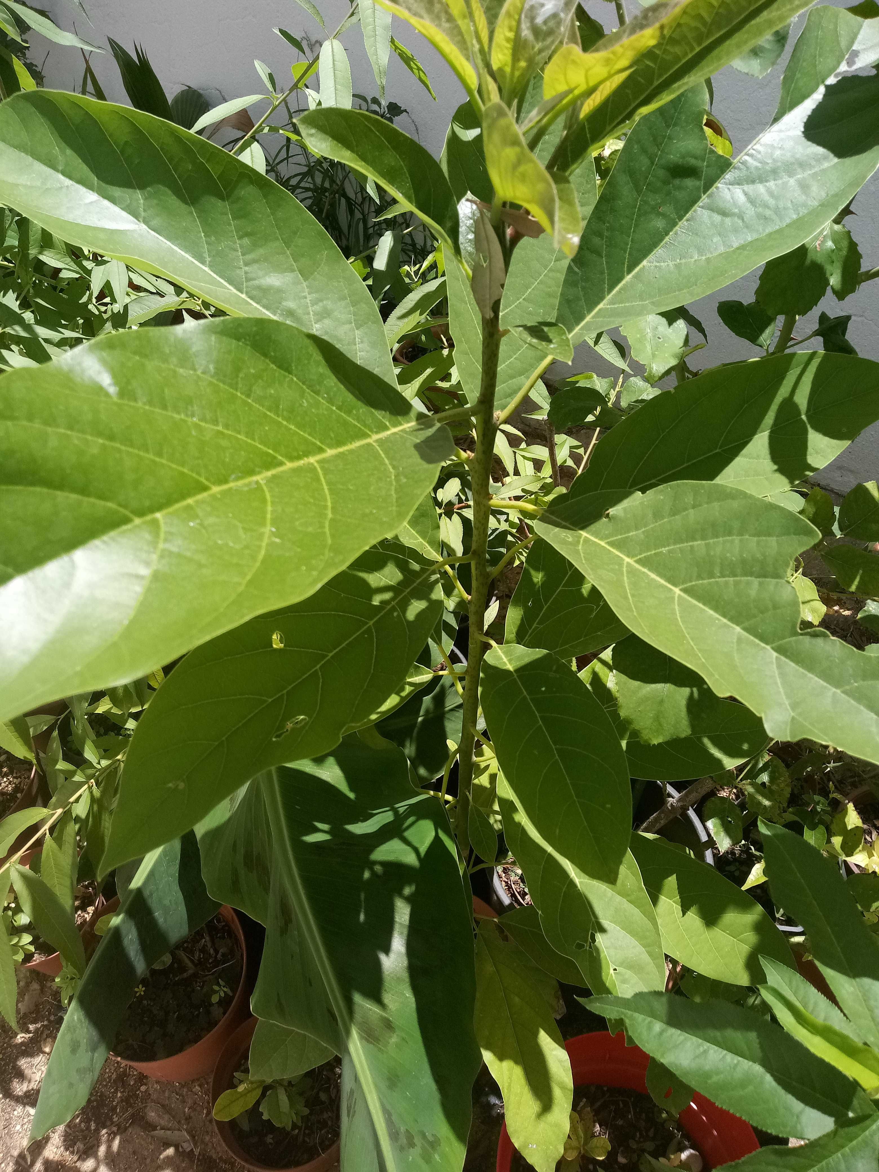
The longest visible dimension of the glossy green leaf at pixel column 272, row 694 is 8.2 in.
The distance separating the plant stem at pixel column 478, row 567 and the glossy green leaf at pixel column 272, row 694 is roughly 5.6 in.
In this photo, of the glossy green leaf at pixel column 272, row 694 and the plant stem at pixel column 478, row 567, the more distant one is the plant stem.
